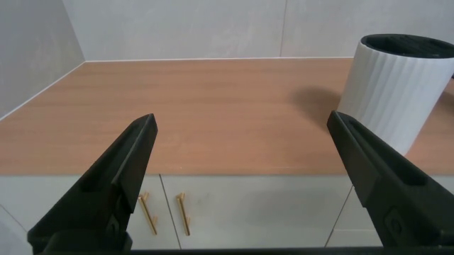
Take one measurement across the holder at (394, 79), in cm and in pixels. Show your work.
Actual size: about 13.7 cm
Opposite edges: (354, 56), (435, 103)
Size in the image = sqrt((435 - 354)^2 + (103 - 56)^2) = 94 px
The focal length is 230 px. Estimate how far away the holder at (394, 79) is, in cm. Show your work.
Distance = focal length * actual size / size in the image = 230 * 13.7 / 94 = 33.5 cm
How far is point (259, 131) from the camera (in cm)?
47.0
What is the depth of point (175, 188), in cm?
44.1
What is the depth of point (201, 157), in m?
0.407
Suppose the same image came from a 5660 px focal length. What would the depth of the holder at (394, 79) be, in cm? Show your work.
Distance = focal length * actual size / size in the image = 5660 * 13.7 / 94 = 824.9 cm
